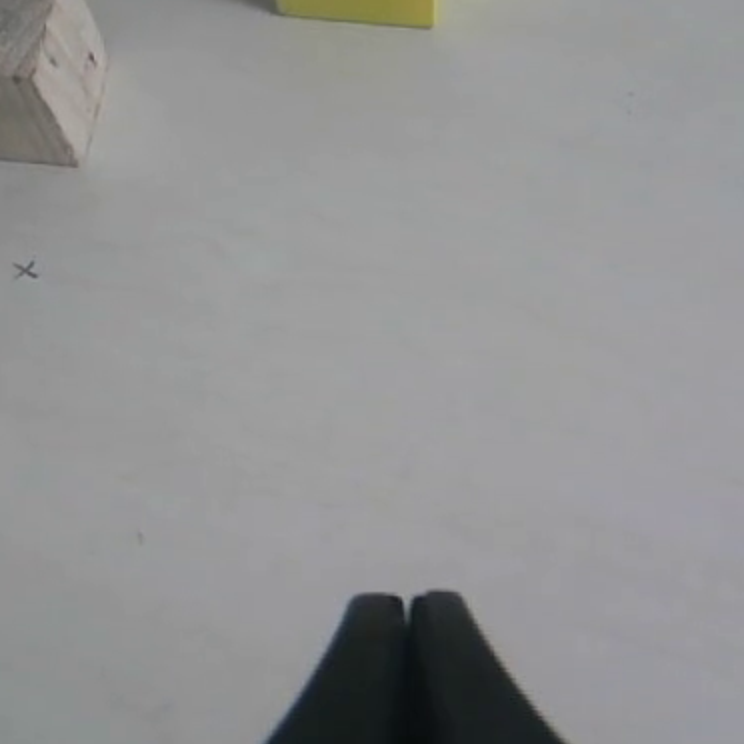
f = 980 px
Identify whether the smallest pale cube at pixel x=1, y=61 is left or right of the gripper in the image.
Left.

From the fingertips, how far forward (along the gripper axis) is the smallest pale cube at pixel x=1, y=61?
Around 23.6 centimetres.

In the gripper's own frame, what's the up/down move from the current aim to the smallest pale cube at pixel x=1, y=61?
Up 6.2 centimetres.

